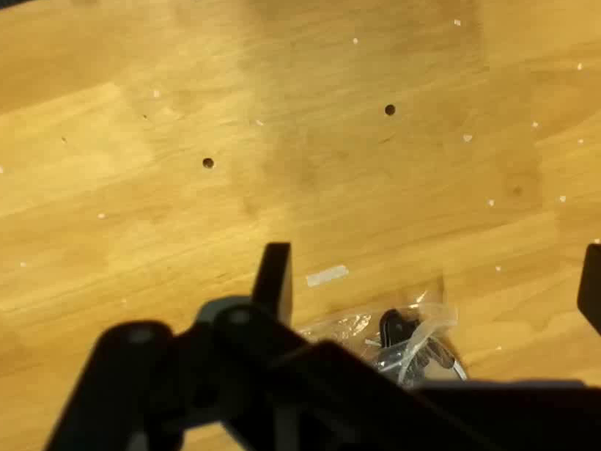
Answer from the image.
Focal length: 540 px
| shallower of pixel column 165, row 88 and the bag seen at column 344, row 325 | Pixel column 165, row 88 |
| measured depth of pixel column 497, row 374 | 0.602 m |
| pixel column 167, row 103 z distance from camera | 0.443 m |
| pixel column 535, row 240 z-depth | 0.523 m |
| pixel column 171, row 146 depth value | 0.460 m |
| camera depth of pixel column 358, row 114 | 0.455 m |
